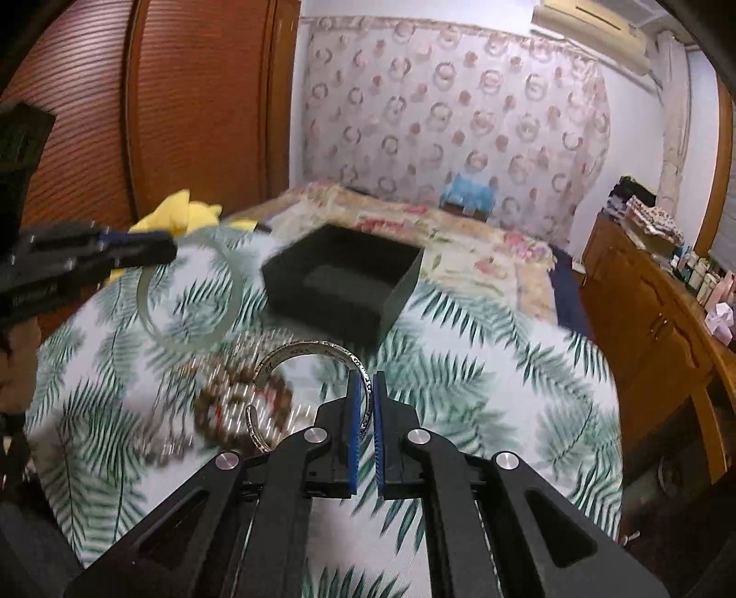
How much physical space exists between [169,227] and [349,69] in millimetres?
1902

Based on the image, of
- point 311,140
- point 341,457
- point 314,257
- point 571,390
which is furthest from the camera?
point 311,140

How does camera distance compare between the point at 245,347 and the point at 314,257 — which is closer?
the point at 245,347

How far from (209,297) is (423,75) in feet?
6.799

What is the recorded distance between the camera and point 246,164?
114.5cm

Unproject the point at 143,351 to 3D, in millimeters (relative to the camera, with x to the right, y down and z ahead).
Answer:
(-238, 44, 231)

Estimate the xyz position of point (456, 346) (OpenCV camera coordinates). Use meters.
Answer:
(0.091, 0.036, 0.276)

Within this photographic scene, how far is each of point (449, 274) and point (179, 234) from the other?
850 millimetres

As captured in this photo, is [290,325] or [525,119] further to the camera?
[525,119]

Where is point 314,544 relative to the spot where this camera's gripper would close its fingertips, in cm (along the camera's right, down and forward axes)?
(-3.4, 11.2, 0.3)

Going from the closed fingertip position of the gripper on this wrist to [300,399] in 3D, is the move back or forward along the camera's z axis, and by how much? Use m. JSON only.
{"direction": "forward", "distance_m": 0.089}

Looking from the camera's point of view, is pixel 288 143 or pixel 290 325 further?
pixel 288 143

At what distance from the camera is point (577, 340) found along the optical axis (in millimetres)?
291

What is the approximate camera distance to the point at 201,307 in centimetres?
29.2

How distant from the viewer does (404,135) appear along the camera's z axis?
5.802 ft

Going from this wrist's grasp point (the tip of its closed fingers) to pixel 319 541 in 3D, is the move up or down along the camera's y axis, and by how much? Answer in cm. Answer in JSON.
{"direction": "down", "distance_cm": 11.0}

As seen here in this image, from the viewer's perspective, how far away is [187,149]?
0.803m

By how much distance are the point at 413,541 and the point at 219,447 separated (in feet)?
0.506

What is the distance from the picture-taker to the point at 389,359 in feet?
0.849

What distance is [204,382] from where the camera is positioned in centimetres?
21.7

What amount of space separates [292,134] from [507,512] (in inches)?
102.60

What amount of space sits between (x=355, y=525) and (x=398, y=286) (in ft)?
0.635

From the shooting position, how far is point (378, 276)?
13.61 inches

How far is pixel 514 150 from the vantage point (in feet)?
5.038

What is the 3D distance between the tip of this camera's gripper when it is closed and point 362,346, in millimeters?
130

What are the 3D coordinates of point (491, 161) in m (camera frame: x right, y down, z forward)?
(0.884, -1.049, 1.660)

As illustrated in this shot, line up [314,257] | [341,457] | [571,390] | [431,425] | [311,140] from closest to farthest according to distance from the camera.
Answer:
[341,457] → [431,425] → [571,390] → [314,257] → [311,140]
